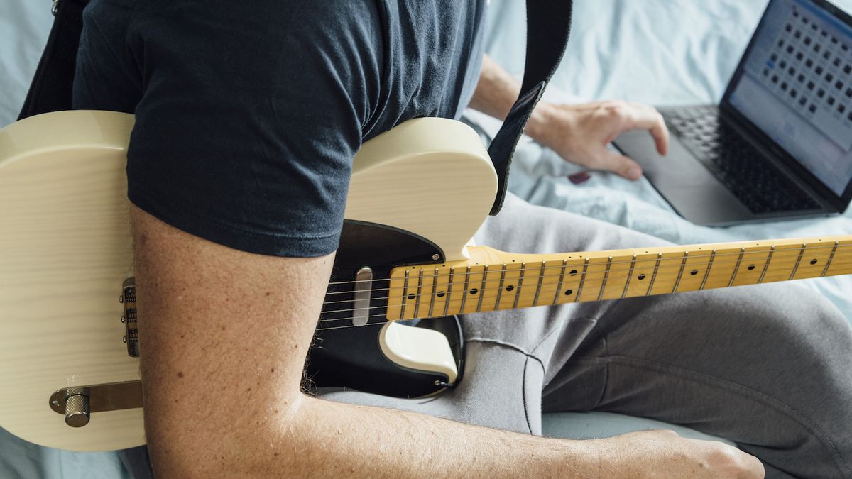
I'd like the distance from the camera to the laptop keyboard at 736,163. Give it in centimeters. 146.1 cm from the camera.
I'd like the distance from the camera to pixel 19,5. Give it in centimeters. 129.8 cm from the camera.
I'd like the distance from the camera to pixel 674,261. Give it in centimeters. 101.6 cm from the camera.
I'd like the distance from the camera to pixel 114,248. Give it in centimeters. 84.3 cm from the camera.
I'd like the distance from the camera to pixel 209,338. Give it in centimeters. 75.8 cm from the camera.
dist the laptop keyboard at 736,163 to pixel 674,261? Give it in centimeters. Roughly 49.5 cm in a straight line.
